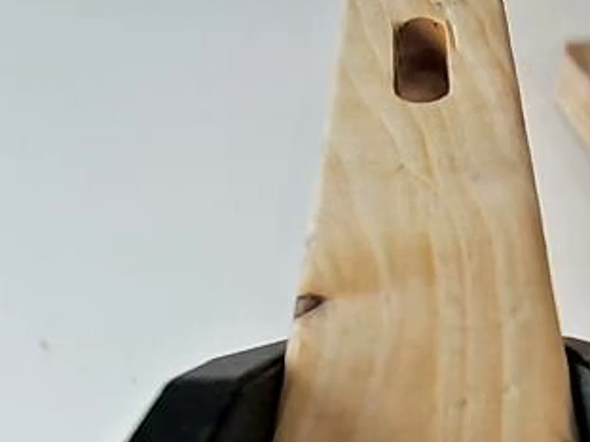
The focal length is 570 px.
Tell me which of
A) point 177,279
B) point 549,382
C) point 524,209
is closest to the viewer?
point 549,382

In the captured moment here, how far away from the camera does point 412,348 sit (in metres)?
0.079

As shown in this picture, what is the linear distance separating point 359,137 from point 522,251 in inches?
1.56

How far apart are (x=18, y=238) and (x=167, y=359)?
2.91 inches

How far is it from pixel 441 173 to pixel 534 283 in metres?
0.028

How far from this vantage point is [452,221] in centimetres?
9.3

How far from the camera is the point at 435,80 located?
12.7 cm

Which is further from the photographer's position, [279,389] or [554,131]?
[554,131]

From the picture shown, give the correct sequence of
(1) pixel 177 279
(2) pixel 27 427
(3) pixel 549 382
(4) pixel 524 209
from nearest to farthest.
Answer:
(3) pixel 549 382 → (4) pixel 524 209 → (2) pixel 27 427 → (1) pixel 177 279

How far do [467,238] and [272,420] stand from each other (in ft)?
0.137

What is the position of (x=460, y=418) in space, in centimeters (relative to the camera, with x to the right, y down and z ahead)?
(2.1, 2.6, 7.0)

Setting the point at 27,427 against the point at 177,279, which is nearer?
the point at 27,427

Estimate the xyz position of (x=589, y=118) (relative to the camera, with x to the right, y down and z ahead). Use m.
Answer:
(0.090, -0.033, 0.171)

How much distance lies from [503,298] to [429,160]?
0.107ft

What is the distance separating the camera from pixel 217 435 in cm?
6.5

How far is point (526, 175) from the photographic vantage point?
98 mm

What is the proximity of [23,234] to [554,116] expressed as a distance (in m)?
0.176

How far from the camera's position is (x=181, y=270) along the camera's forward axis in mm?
176

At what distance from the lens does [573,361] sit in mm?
74

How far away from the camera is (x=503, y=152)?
10.1cm

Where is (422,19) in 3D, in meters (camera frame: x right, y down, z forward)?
(0.028, -0.044, 0.132)

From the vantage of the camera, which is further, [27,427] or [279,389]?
[27,427]

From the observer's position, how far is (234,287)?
16.7cm
